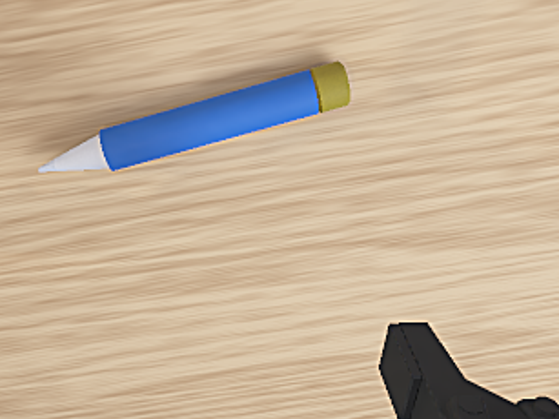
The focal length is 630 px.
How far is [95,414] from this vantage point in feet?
0.884

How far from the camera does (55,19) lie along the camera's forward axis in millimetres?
184

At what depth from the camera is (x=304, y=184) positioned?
0.226 meters

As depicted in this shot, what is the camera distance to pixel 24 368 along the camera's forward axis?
0.821 ft

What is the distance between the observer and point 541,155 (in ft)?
0.769

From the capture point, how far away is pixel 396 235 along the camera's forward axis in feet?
0.797

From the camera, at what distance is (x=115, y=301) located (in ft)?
0.785

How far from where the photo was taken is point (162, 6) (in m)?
0.187

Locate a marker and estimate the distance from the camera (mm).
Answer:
(210, 121), 194 mm
